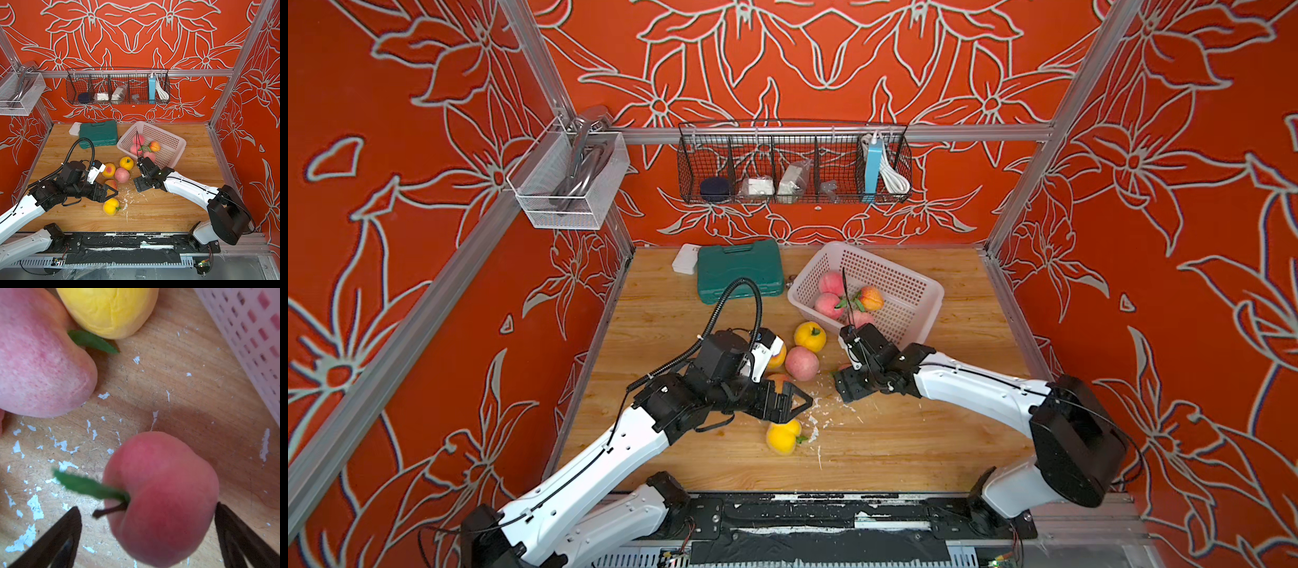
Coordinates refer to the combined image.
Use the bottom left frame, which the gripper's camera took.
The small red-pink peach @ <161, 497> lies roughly 26 millimetres from the fingertips.
